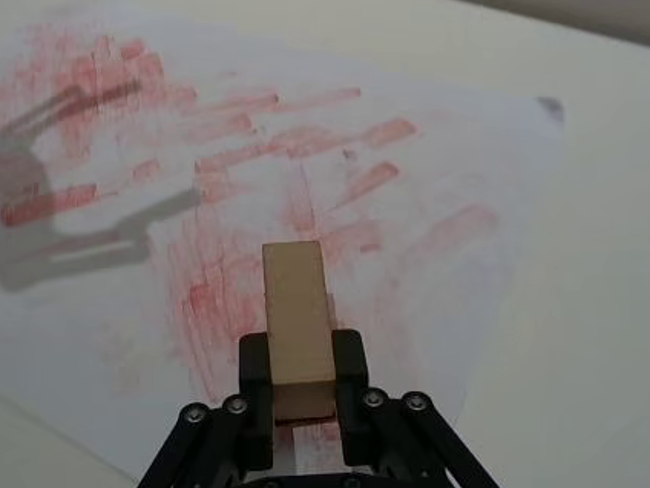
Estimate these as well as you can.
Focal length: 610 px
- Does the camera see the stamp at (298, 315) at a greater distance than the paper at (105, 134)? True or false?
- false
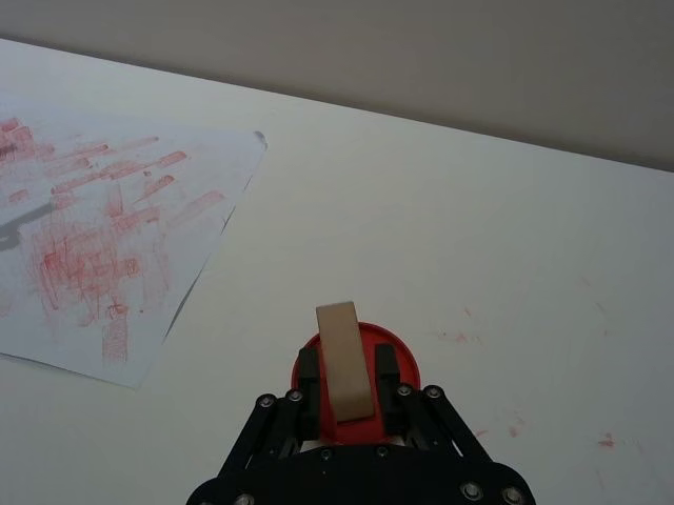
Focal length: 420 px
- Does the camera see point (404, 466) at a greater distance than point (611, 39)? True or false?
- false
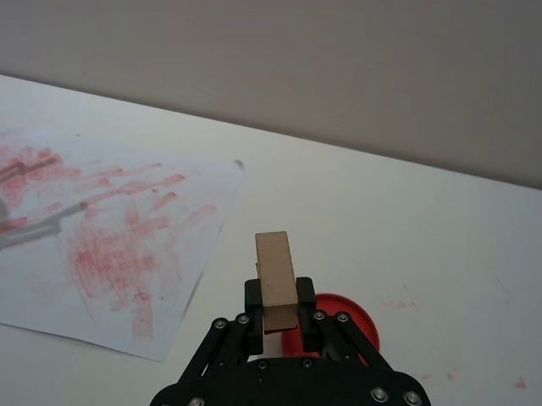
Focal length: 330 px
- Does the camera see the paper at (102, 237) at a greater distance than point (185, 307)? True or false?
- true
